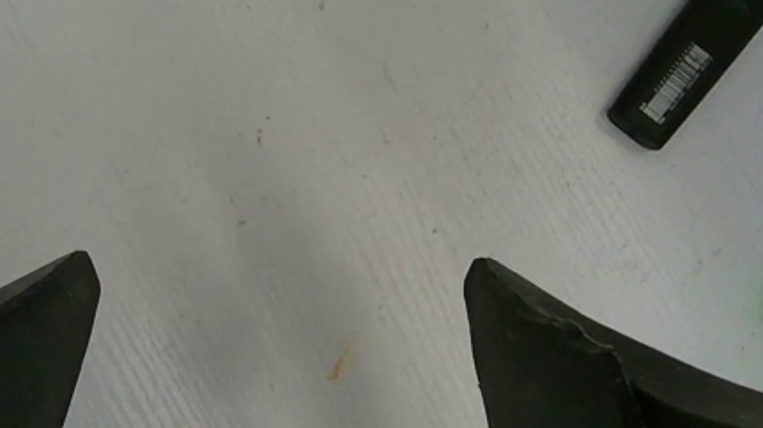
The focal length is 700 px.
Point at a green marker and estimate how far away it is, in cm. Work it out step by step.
Position in the image: (735, 0)
Opposite edges: (679, 11), (735, 55)
Size in pixels = √((735 − 679)² + (55 − 11)²) = 71 px
Physical size ≈ 2.6 cm
Depth = focal length × physical size ÷ size in pixels = 700 × 2.6 ÷ 71 = 25.6 cm
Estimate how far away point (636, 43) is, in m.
0.268
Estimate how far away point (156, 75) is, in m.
0.266
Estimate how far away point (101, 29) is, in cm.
26.8
